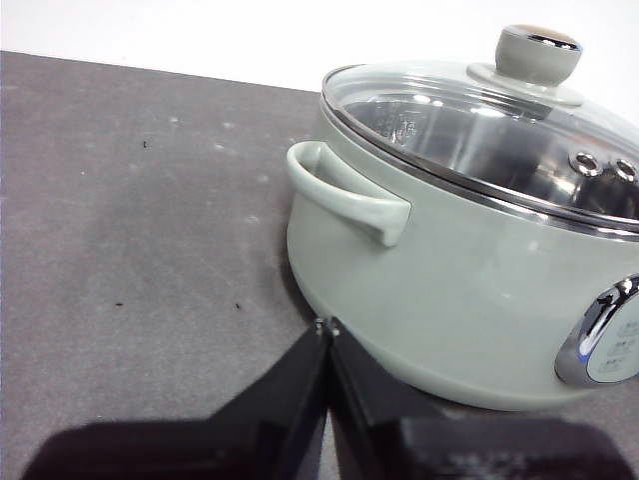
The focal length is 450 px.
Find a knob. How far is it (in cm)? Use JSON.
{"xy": [537, 55], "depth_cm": 25.3}
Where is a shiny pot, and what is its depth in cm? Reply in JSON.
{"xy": [464, 222], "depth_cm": 20.4}
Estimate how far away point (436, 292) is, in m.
0.225
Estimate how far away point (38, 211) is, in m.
0.352
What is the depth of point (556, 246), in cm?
19.8
